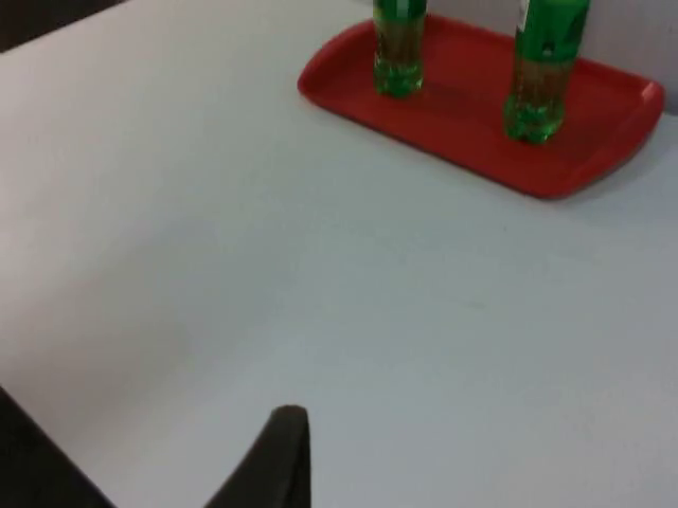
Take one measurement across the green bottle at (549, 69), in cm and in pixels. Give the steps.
Actual size ≈ 5.2 cm
Edge pixels: (514, 64), (569, 72)
Size in pixels = √((569 - 514)² + (72 - 64)²) = 56 px
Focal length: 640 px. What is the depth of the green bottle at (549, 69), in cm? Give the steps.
Depth = focal length · actual size / size in pixels = 640 · 5.2 / 56 = 59.4 cm
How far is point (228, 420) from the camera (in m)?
0.46
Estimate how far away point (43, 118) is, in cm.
76.0
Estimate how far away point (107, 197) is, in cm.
65.1
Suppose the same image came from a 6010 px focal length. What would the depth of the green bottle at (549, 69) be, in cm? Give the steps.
Depth = focal length · actual size / size in pixels = 6010 · 5.2 / 56 = 558.1 cm
